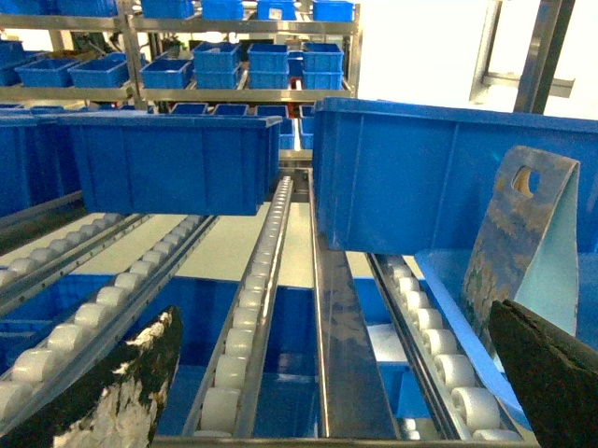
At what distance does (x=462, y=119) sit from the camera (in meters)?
0.389

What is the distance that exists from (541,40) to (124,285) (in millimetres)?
927

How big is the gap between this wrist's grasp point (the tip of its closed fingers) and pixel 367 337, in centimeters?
20.2

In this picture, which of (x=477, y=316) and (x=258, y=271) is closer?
(x=477, y=316)

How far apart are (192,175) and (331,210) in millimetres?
319

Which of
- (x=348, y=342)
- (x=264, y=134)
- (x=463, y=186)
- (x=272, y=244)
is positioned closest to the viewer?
(x=348, y=342)

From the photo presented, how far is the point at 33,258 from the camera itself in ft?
1.542

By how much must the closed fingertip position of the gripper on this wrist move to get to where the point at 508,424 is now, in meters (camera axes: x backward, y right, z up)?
(-0.123, 0.111, -0.094)

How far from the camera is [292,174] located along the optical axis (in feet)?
3.455

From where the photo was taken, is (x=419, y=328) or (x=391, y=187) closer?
(x=419, y=328)

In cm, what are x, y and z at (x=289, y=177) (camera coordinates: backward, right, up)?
(-100.7, -5.1, 14.3)

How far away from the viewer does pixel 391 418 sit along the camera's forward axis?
23.1cm

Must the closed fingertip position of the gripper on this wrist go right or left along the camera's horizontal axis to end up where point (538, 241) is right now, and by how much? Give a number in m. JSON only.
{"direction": "right", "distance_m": 0.141}

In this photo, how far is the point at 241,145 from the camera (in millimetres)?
633

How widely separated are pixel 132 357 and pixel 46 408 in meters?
0.016

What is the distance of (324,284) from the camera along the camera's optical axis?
0.366 meters

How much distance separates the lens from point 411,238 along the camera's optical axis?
44.0 cm

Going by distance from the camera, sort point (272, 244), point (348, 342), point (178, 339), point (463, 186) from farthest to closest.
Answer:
point (272, 244) → point (463, 186) → point (348, 342) → point (178, 339)

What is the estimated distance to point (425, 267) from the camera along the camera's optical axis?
0.392 meters

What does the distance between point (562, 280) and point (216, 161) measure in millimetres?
532

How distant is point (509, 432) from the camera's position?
0.696 ft

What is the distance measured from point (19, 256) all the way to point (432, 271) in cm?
57.4

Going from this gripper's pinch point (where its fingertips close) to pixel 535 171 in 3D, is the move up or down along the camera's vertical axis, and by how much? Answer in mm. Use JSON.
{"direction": "up", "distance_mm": 66}

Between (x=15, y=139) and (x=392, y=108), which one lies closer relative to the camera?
(x=392, y=108)

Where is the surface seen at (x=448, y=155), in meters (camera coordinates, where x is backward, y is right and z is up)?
(-0.404, 0.151, 0.082)

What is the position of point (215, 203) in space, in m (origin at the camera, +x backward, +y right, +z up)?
(-0.667, -0.165, 0.048)

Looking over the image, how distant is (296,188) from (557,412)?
0.944 meters
